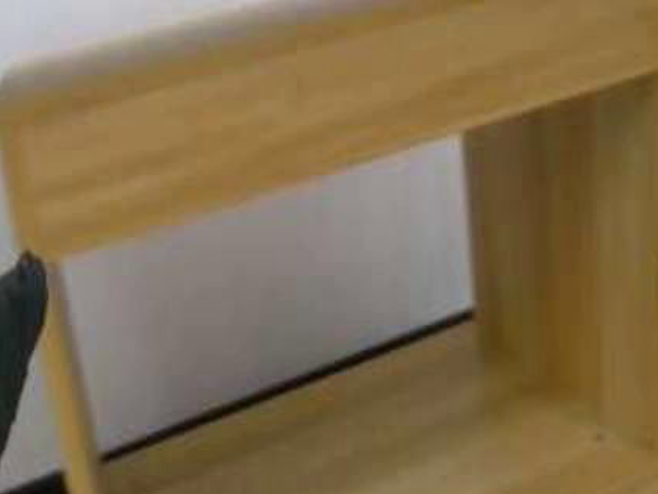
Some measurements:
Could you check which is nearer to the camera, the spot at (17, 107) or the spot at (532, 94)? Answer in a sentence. From the camera's viewpoint, the closer of the spot at (17, 107) and the spot at (532, 94) is the spot at (17, 107).
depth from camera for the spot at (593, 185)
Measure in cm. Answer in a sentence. The camera is separated from the spot at (593, 185) by 79.8 centimetres.
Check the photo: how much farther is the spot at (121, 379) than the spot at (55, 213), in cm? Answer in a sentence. The front-to-back separation from the spot at (55, 213) back to the spot at (121, 379) is 52.9 centimetres.
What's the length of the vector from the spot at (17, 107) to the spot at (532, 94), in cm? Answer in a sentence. As the crow flies, the spot at (17, 107) to the spot at (532, 94) is 40.4 centimetres.
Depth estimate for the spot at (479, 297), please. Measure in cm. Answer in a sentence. From where the picture was taken, the spot at (479, 297) is about 106.9 centimetres away.
